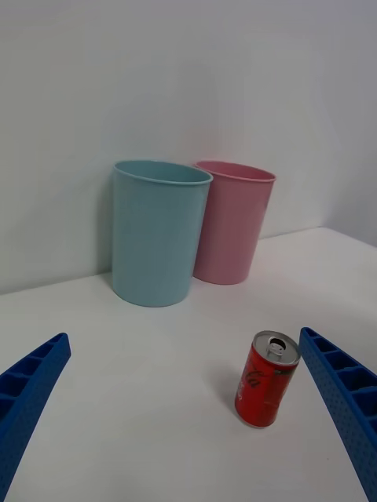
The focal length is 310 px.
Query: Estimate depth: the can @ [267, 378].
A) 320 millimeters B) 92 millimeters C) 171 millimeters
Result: A
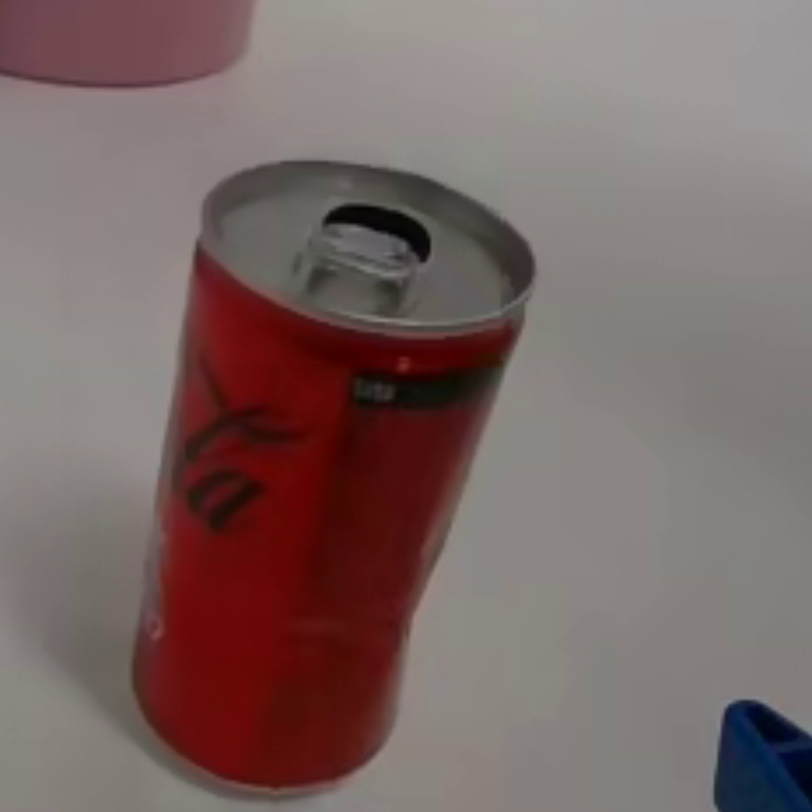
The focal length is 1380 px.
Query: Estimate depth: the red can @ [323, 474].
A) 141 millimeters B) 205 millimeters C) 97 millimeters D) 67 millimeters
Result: B
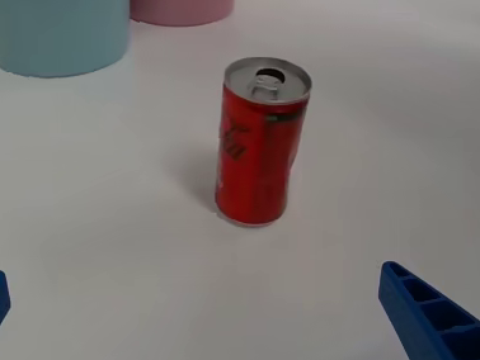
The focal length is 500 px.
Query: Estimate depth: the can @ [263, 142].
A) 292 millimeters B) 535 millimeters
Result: A
